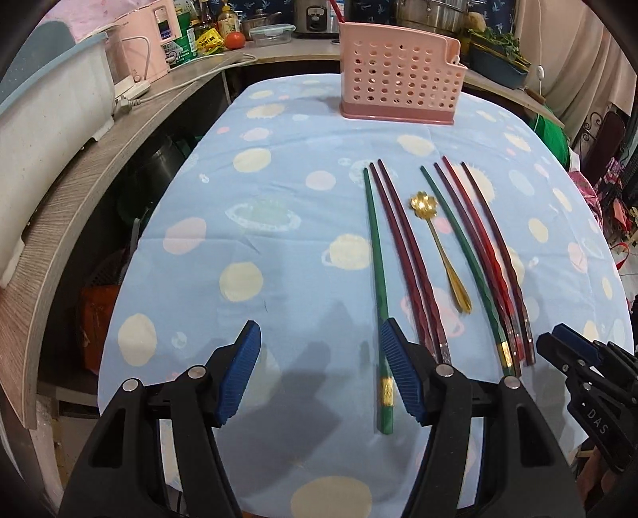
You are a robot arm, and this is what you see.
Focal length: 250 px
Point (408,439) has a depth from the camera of 11.9 centimetres.
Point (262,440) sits 12.2 centimetres from the camera.
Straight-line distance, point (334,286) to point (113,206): 58.3 centimetres.
